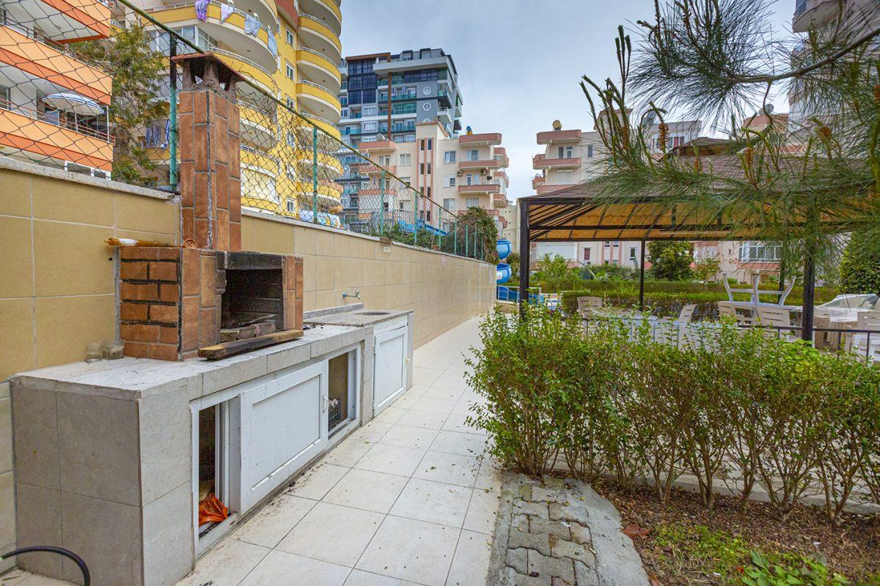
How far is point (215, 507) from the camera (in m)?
1.865
